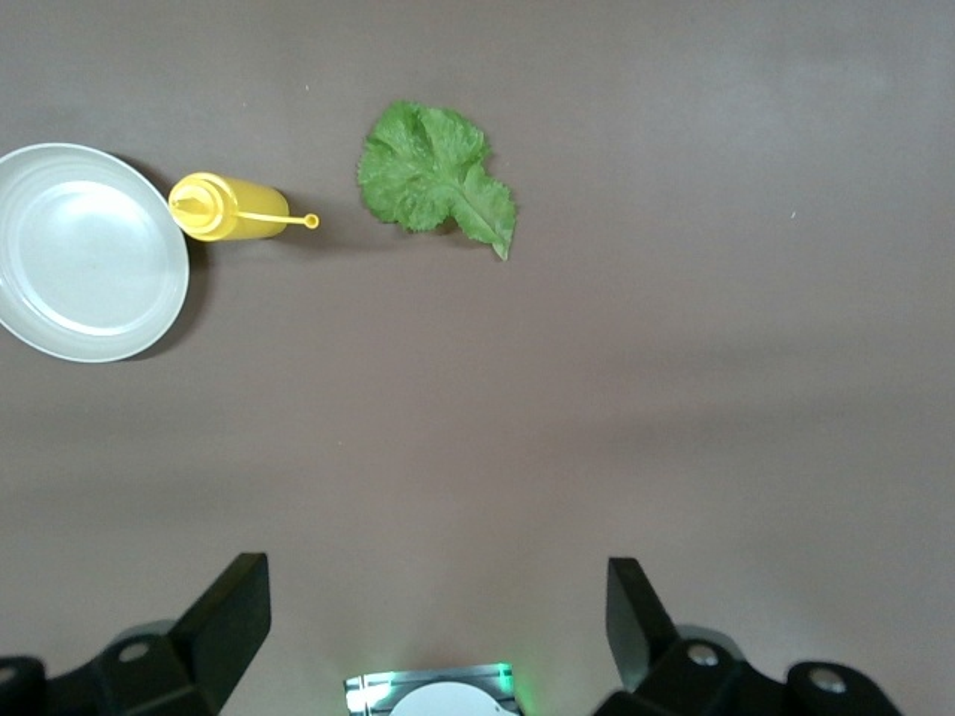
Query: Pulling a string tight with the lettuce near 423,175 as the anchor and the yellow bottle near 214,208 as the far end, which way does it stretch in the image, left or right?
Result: Left.
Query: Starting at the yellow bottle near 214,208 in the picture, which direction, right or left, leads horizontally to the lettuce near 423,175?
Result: Right.
